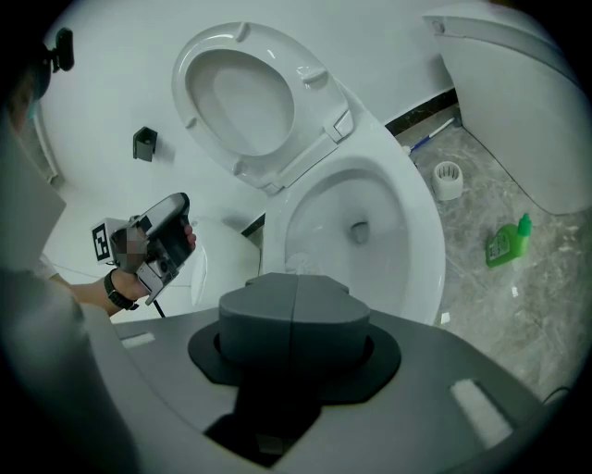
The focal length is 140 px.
- Find a bowl. Give the pixel, then the depth in millimetres.
- (420, 240), 126 mm
